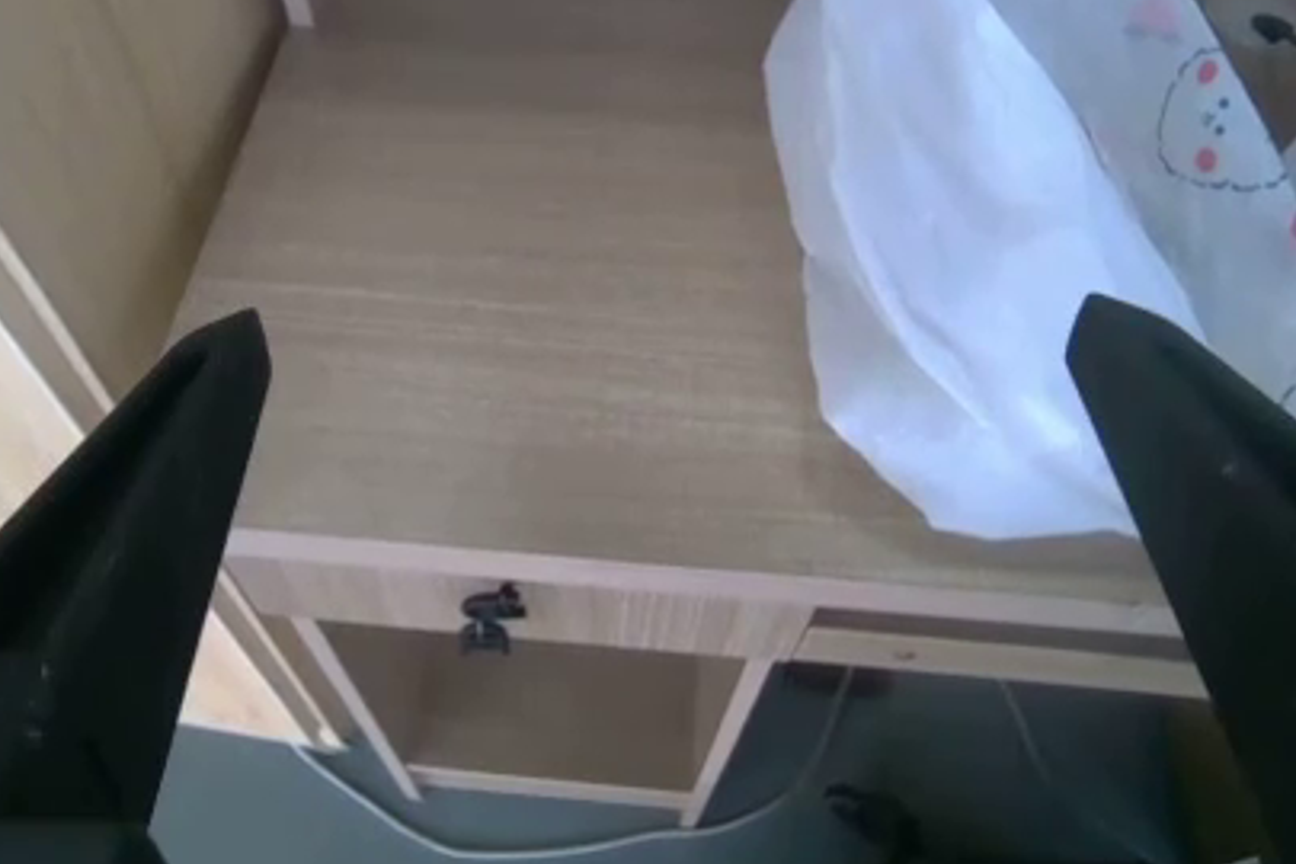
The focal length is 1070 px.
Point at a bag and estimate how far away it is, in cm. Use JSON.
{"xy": [1032, 168], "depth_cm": 39.2}
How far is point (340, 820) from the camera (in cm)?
103.4
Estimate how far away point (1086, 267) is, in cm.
38.7
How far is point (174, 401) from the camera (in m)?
0.109
